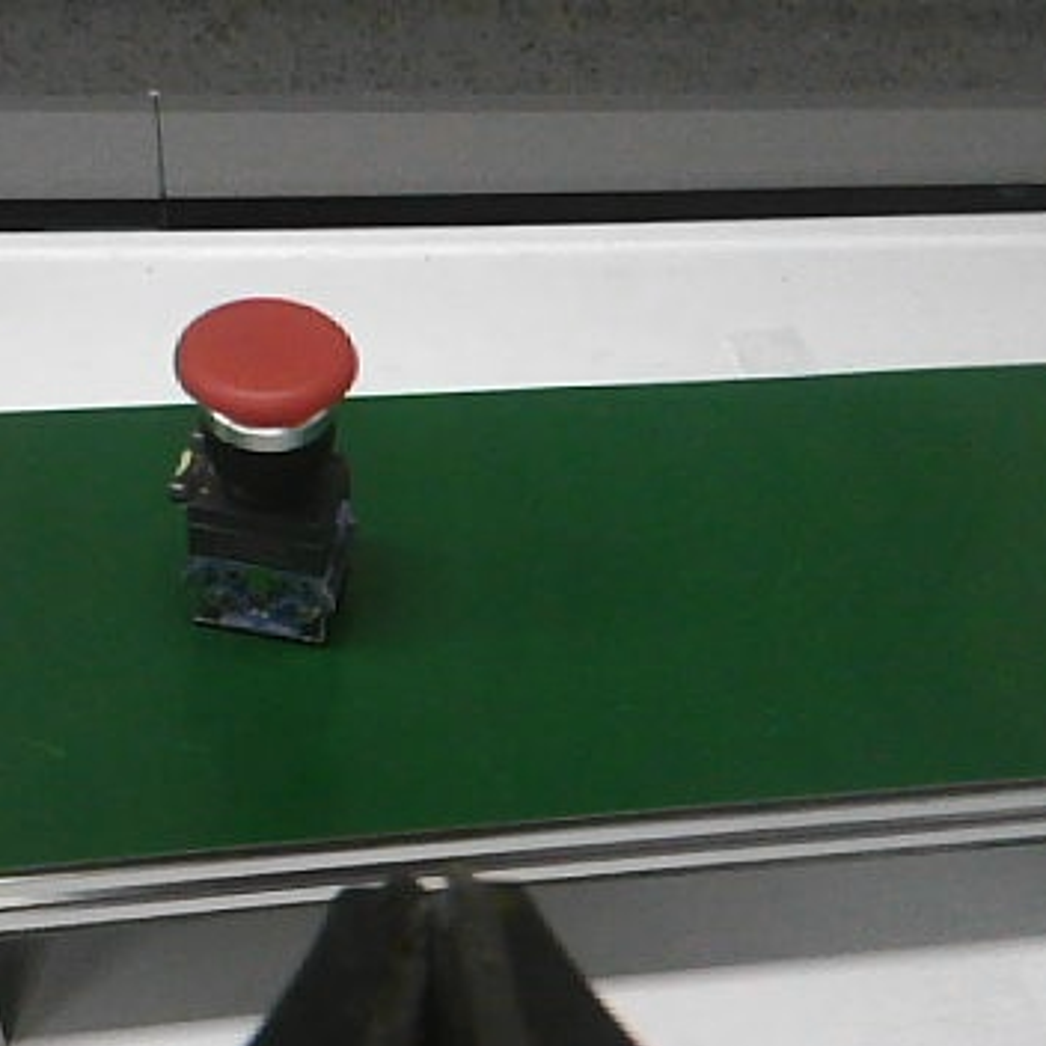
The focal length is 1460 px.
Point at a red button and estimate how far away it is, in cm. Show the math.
Pixel: (262, 358)
Endpoints: (176, 362), (358, 362)
Span in the image = 358 - 176 = 182 px
Physical span ≈ 3.8 cm
Distance = focal length · physical span / span in the image = 1460 · 3.8 / 182 = 30.5 cm
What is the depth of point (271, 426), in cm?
30.7
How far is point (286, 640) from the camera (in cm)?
35.5
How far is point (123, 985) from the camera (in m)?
0.371
